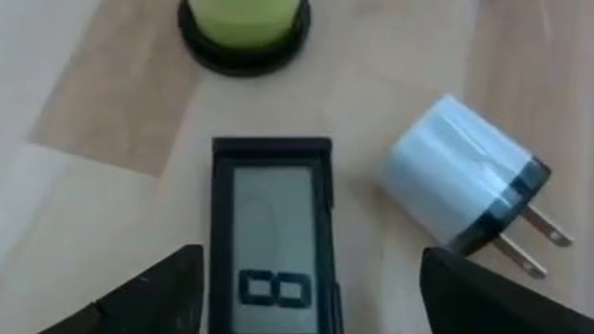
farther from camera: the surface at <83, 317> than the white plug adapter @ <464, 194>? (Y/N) N.
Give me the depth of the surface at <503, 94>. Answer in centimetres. 16.7 centimetres.
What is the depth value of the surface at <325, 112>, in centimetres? 15.9 centimetres.
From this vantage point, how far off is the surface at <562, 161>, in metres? 0.158 metres.
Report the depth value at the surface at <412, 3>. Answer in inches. 7.1 inches.
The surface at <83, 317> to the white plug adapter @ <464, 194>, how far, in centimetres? 9.2 centimetres.
